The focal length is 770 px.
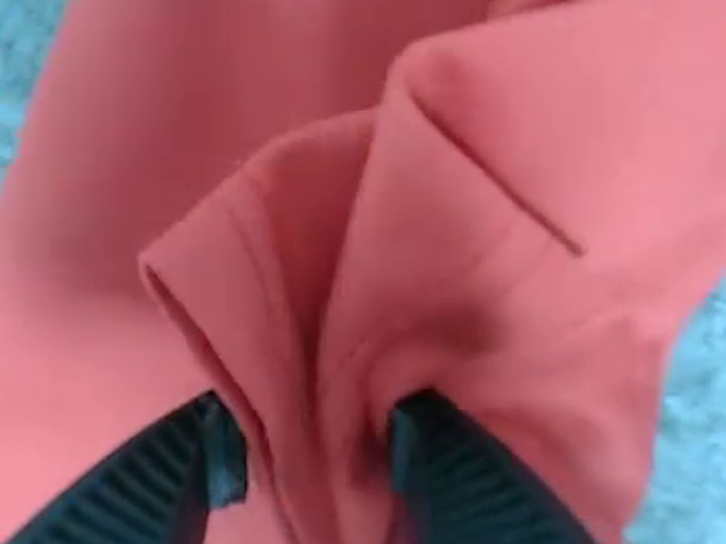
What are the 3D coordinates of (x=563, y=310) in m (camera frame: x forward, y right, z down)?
(0.127, 0.032, 0.006)

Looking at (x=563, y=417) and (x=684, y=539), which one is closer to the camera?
(x=563, y=417)

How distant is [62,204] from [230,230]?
0.039m

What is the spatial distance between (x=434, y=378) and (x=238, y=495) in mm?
37

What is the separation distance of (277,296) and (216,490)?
0.032 metres

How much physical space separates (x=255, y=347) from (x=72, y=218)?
4.5cm

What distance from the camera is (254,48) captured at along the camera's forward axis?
131mm

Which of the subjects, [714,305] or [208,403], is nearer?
[208,403]

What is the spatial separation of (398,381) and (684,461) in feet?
0.205

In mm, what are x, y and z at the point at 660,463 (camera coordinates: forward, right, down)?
(152, 56, 36)

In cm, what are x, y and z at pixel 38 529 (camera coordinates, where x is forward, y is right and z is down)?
(9.0, -3.9, 3.1)

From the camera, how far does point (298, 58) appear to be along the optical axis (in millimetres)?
132

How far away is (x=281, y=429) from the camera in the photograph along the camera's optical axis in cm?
12.5

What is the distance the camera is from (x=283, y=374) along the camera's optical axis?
0.410 feet

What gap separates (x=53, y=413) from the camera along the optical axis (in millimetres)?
148

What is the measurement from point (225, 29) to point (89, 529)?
0.274ft

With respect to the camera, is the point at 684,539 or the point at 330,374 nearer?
the point at 330,374

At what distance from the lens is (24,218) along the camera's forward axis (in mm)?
138

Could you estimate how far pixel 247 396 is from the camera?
12.2 cm

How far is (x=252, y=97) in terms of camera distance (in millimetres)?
133

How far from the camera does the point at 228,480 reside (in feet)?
0.391
